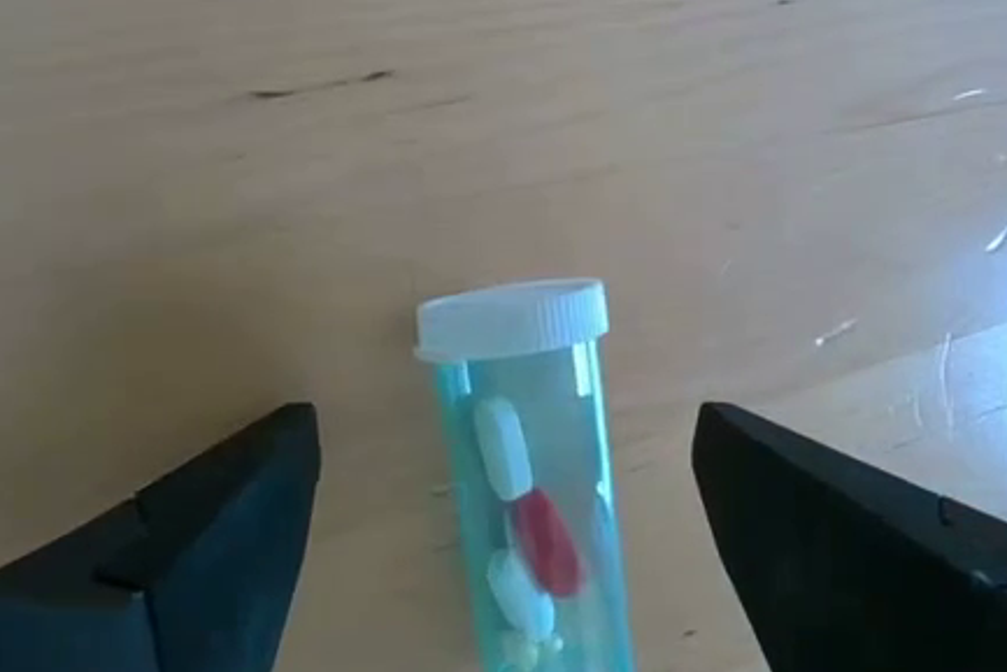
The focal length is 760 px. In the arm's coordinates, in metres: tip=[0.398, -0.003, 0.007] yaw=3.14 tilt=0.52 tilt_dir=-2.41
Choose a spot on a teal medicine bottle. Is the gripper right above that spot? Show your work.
Teal medicine bottle: pixel (526, 512)
Going straight down, the gripper lands at: (499, 443)
Offset right in the image ≈ 0.004 m
Offset up in the image ≈ -0.011 m
Image right, in the arm's axes = (cos(yaw), sin(yaw)) = (cos(3.14), sin(3.14)) = (-1.000, 0.002)
Image up, in the arm's axes = (-sin(yaw), cos(yaw)) = (-0.002, -1.000)
Move = offset right × image right + offset up × image up = 0.004 × (-1.000, 0.002) + (-0.011) × (-0.002, -1.000) = (-0.004, 0.011) m
New position = tip + move = (0.398, -0.003) + (-0.004, 0.011) = (0.394, 0.008) m
Distance to move = √((-0.004)² + 0.011²) = 0.012 m
Lined up (within 0.02 m)? 0.012 < 0.02, so yes
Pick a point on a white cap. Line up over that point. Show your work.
White cap: pixel (510, 322)
Going straight down, the gripper lands at: (499, 443)
Offset right in the image ≈ -0.001 m
Offset up in the image ≈ 0.018 m
Image right, in the arm's axes = (cos(yaw), sin(yaw)) = (cos(3.14), sin(3.14)) = (-1.000, 0.002)
Image up, in the arm's axes = (-sin(yaw), cos(yaw)) = (-0.002, -1.000)
Move = offset right × image right + offset up × image up = -0.001 × (-1.000, 0.002) + 0.018 × (-0.002, -1.000) = (0.001, -0.018) m
New position = tip + move = (0.398, -0.003) + (0.001, -0.018) = (0.399, -0.021) m
Distance to move = √(0.001² + (-0.018)²) = 0.018 m
Lined up to begin with (within 0.02 m)? 0.018 < 0.02, so yes
